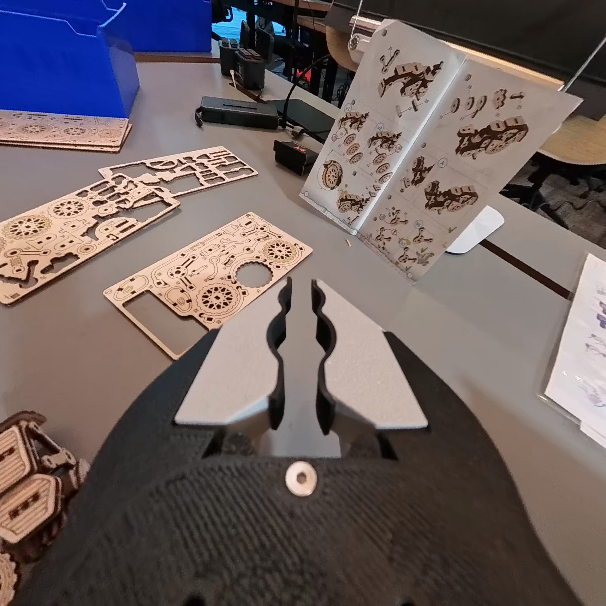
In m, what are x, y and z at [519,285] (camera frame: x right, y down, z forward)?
(0.241, -0.019, 0.283)

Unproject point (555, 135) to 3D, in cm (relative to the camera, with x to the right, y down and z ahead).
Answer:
(19.2, -12.8, 19.4)

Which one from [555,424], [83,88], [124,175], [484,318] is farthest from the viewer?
[83,88]

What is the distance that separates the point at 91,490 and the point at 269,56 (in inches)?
29.47

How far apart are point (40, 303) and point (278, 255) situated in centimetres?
18.8

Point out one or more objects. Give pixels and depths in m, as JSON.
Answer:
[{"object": "punched wooden sheet", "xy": [210, 275], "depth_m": 0.225}, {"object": "table", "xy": [95, 270], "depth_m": 0.212}, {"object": "open instruction booklet", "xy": [426, 157], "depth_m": 0.231}, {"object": "partly built wooden model", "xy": [29, 485], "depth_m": 0.100}, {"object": "plastic-covered page", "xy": [580, 354], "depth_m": 0.233}]

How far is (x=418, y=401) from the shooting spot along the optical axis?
6.9cm

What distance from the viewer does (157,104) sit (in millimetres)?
443

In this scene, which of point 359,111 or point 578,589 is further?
point 359,111

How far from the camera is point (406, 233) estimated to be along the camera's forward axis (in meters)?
0.26

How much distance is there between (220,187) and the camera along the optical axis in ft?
1.03

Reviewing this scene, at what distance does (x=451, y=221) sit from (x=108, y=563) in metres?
0.27

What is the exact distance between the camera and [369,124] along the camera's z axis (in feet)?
0.81

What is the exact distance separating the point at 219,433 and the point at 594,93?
0.30 metres

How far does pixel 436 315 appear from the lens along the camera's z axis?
23.8cm

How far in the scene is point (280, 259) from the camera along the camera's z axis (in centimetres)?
25.0

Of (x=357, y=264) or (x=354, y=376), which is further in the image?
(x=357, y=264)

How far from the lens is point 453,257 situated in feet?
0.98
